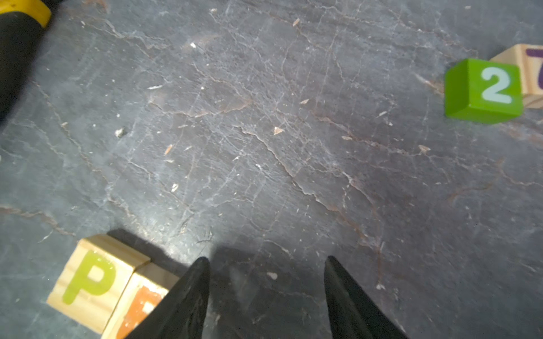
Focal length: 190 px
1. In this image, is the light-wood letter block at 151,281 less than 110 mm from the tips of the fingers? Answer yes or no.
yes
